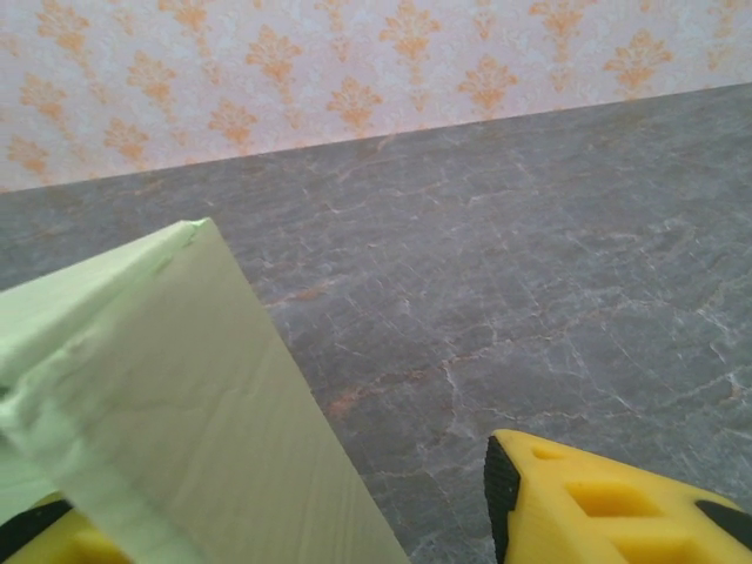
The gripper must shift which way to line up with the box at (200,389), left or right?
Left
